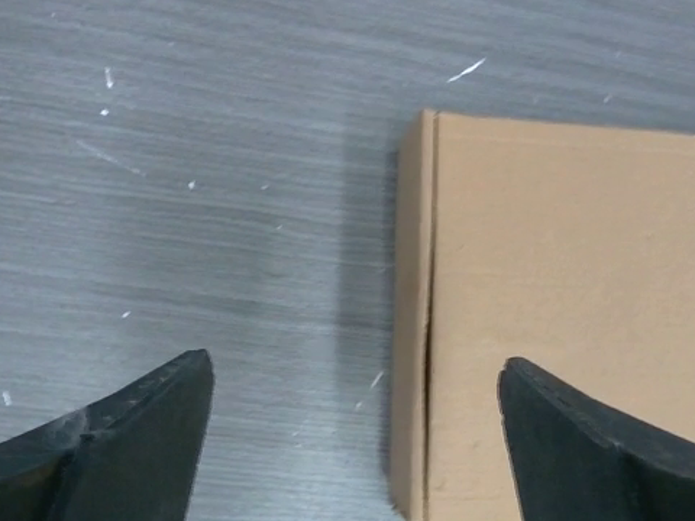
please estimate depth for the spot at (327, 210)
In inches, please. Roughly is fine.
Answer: 12 inches
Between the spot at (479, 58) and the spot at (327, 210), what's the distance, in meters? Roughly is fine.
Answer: 0.12 meters
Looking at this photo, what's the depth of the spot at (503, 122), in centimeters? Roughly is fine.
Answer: 25 centimeters
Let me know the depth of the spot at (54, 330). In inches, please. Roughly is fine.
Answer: 11 inches
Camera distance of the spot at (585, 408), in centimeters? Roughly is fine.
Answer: 10 centimeters
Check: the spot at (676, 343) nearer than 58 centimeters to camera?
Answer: yes
